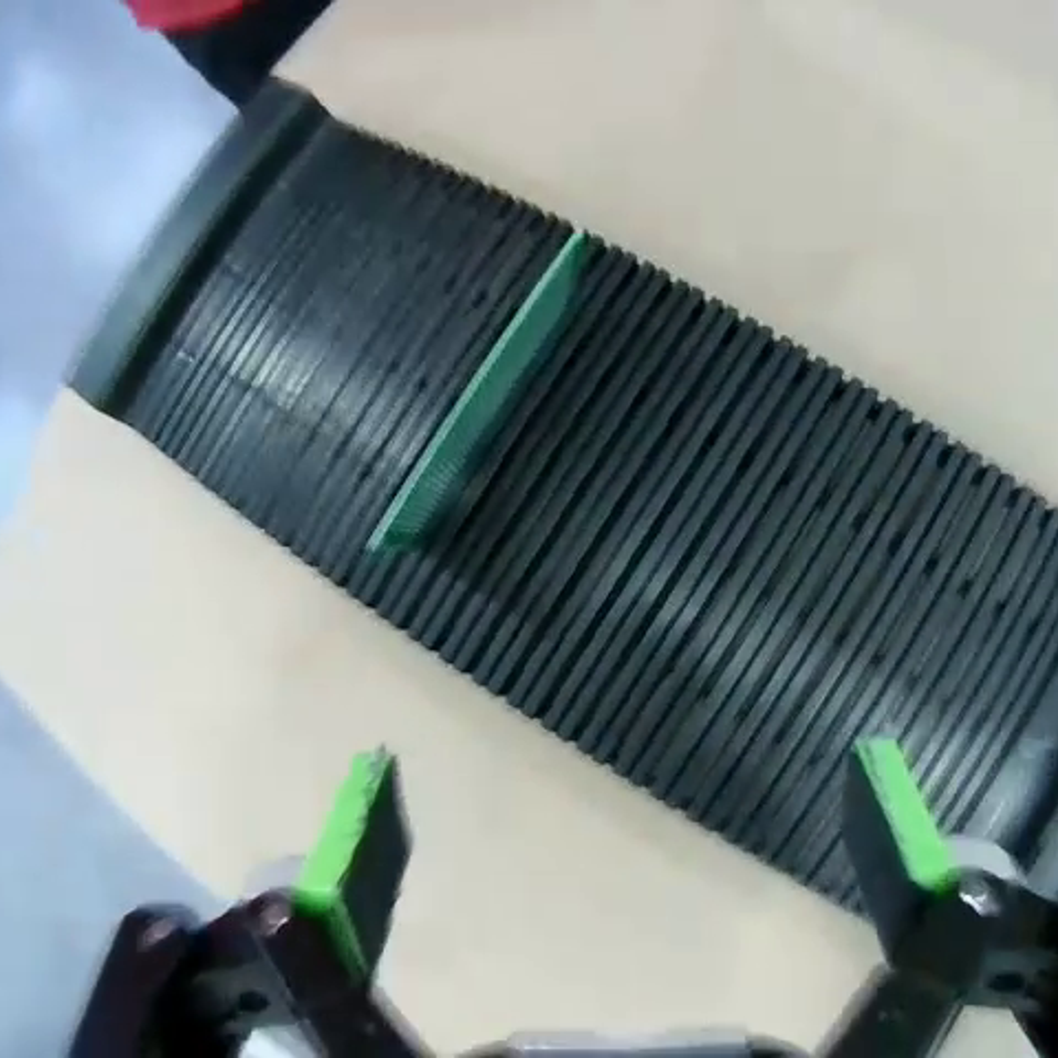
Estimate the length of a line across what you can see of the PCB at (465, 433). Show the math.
Physical size ≈ 14.2 cm
Edges: (393, 550), (587, 240)
Size in the image = √((587 − 393)² + (550 − 240)²) = 366 px
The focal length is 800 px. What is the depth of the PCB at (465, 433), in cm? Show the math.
Distance from the camera = focal length × physical size ÷ size in the image = 800 × 14.2 ÷ 366 = 31.0 cm
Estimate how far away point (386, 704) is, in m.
0.307
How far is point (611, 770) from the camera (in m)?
0.291
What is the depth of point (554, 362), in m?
0.304
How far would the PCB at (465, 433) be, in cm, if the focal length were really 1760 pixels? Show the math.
Distance from the camera = focal length × physical size ÷ size in the image = 1760 × 14.2 ÷ 366 = 68.3 cm
